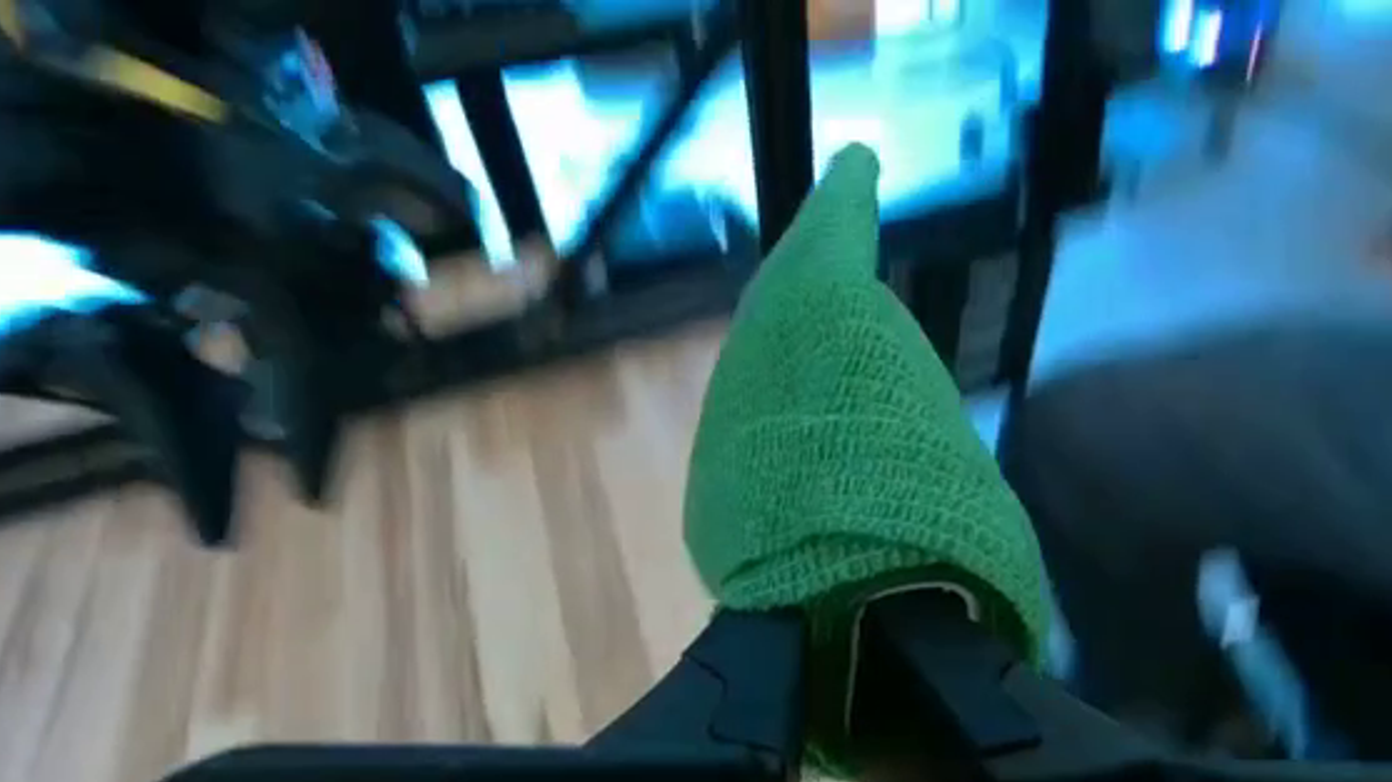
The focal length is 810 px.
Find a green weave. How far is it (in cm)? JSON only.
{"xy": [850, 500], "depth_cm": 9.2}
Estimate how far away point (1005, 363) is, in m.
0.750
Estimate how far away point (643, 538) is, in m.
0.525
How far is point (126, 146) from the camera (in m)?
0.226
